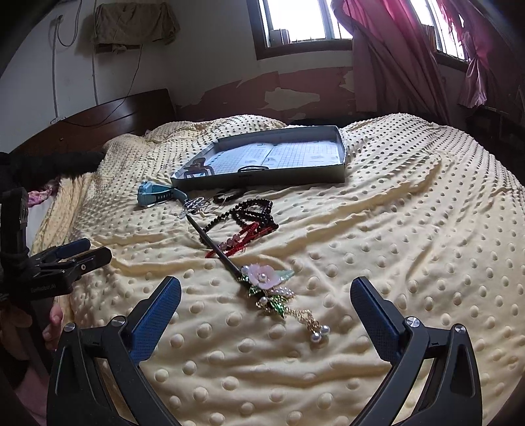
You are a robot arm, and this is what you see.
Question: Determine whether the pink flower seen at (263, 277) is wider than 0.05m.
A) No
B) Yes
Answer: A

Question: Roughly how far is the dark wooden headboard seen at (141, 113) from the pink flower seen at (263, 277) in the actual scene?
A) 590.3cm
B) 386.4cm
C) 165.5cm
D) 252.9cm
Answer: C

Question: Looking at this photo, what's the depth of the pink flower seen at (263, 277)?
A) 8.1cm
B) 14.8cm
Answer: B

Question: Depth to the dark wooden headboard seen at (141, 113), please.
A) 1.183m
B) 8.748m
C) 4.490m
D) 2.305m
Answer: A

